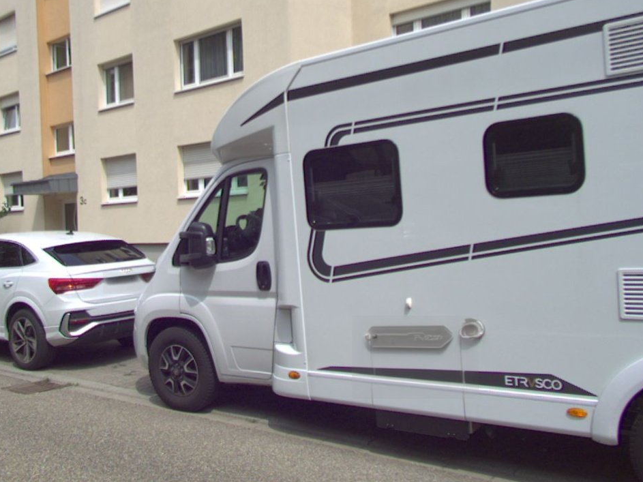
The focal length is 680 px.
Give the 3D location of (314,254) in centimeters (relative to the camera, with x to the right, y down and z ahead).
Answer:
(-6, 9, 480)

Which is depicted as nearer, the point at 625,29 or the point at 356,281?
the point at 625,29

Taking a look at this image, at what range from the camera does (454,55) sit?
4.15 meters

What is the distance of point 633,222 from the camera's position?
3.72 m

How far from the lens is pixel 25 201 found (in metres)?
22.5

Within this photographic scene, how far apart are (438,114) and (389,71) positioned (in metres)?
0.44

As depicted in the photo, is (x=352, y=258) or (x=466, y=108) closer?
(x=466, y=108)

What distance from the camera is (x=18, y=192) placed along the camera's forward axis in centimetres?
2081

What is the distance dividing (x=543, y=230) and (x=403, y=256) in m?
0.85

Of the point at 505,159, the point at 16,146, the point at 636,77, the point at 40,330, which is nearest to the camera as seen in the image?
the point at 636,77

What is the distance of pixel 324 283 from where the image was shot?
15.6 ft

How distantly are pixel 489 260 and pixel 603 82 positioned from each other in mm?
1087

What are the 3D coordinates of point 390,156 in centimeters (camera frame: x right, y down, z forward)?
(43, -54, 455)

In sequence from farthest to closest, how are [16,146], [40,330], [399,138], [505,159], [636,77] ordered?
[16,146]
[40,330]
[399,138]
[505,159]
[636,77]

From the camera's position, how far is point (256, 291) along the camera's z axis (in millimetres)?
5209

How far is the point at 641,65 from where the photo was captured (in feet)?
12.0

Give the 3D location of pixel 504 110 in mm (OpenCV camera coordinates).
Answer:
(1010, -716, 4041)

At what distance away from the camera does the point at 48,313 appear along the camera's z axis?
23.5 feet

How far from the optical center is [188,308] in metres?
5.60

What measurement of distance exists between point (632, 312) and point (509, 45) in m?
1.52

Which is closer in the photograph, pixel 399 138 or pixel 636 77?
pixel 636 77

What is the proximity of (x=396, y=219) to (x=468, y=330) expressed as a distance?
0.78 m

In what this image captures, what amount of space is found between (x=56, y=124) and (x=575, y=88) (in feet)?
68.2
